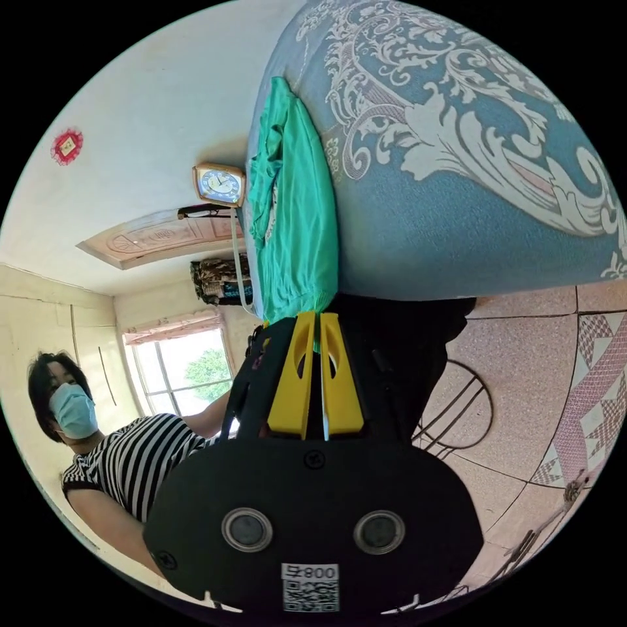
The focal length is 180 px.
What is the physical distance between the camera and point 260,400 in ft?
0.214

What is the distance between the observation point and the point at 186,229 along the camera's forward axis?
1447 millimetres

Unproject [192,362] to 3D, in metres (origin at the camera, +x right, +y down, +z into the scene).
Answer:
(-2.268, 0.822, 2.868)

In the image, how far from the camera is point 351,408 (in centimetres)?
6.4

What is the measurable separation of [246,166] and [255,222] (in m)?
0.527

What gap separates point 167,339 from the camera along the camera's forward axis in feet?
8.180

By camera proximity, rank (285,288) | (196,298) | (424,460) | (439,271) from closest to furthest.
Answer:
1. (424,460)
2. (439,271)
3. (285,288)
4. (196,298)

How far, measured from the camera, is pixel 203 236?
172.1 centimetres

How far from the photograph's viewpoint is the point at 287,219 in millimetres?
299

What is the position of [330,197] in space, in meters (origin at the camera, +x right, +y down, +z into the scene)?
(0.015, -0.124, 0.165)

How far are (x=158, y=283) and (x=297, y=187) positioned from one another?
343.4 centimetres

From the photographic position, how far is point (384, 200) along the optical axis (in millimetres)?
113

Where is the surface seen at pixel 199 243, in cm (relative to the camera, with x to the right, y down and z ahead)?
(-141.8, -90.7, 185.4)

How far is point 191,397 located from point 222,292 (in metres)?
2.244

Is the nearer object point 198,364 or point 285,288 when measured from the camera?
point 285,288

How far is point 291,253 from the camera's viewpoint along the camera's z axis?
0.283m

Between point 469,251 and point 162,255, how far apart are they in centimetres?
264.8

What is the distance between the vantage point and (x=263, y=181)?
409 millimetres

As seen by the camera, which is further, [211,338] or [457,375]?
[211,338]

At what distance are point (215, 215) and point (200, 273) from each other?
3.652 ft

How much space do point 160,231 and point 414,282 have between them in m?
2.113

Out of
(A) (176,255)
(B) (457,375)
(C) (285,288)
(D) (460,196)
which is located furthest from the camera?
(A) (176,255)

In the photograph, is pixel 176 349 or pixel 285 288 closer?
pixel 285 288
